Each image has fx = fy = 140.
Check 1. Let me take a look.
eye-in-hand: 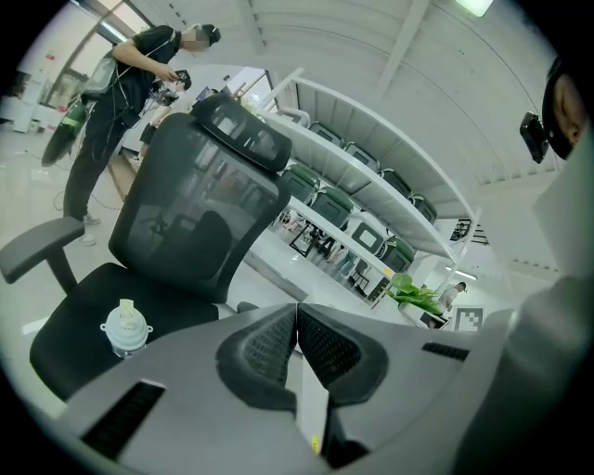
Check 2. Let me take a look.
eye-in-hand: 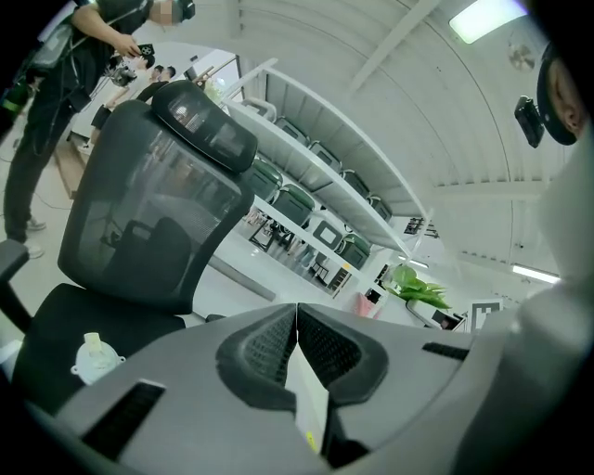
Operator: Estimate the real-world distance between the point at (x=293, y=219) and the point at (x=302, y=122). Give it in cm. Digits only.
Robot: 99.8
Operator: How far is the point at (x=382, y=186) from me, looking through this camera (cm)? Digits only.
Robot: 130.5
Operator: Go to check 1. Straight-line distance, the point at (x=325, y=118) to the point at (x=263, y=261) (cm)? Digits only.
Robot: 143.6
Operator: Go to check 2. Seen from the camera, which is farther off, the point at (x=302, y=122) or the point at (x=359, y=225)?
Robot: point at (x=359, y=225)
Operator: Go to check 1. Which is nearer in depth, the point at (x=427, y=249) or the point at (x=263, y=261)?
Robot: point at (x=263, y=261)
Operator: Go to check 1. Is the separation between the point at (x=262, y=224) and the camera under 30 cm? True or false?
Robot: false
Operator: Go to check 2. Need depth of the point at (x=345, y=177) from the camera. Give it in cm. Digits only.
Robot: 104.1
